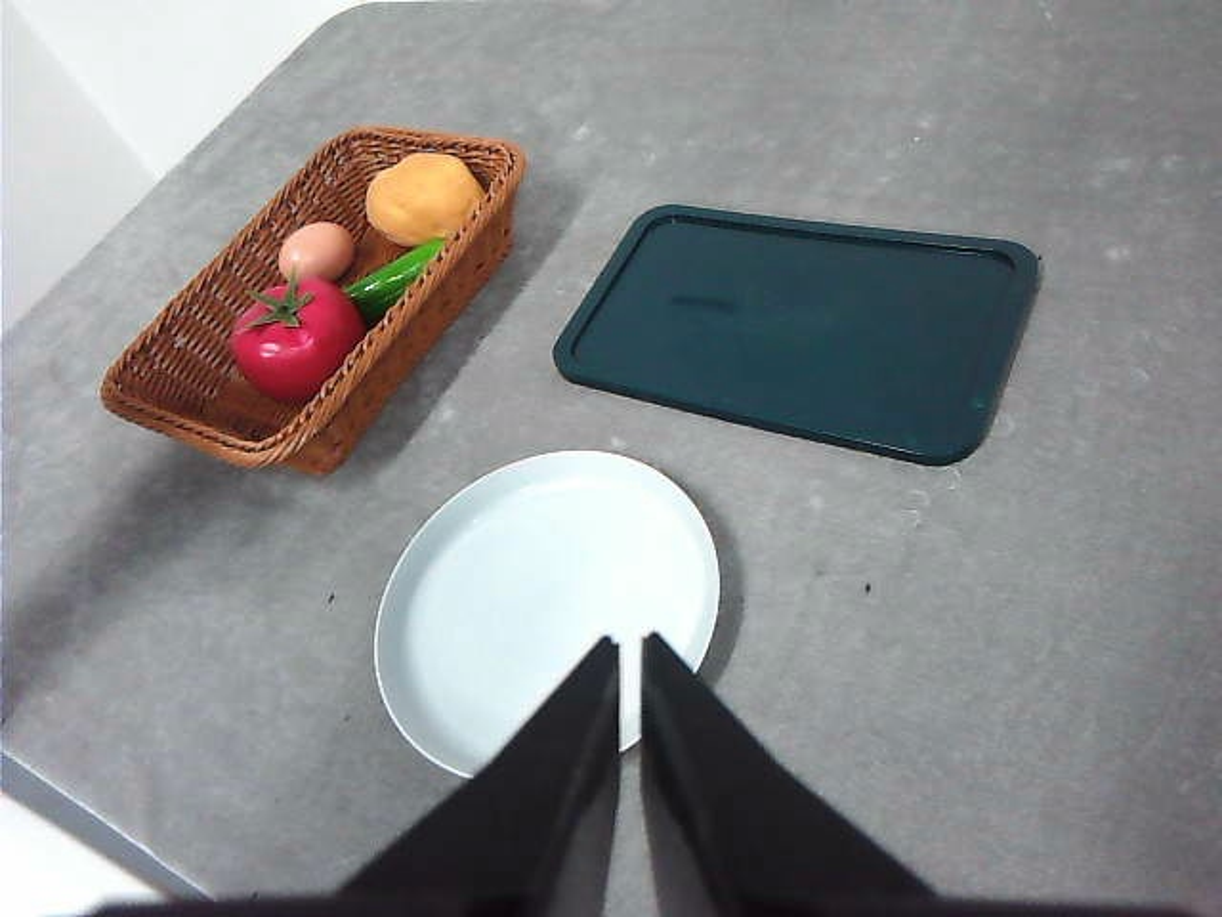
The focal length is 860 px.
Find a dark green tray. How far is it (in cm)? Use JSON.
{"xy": [802, 325], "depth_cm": 52.4}
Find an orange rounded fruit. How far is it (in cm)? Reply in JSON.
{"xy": [424, 197], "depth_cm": 59.5}
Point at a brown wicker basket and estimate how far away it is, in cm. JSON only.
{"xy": [193, 392], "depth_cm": 61.7}
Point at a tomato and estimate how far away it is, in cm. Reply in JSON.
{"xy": [296, 339], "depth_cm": 54.0}
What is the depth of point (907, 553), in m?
0.426
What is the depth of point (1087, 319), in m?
0.478
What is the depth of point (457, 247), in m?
0.562
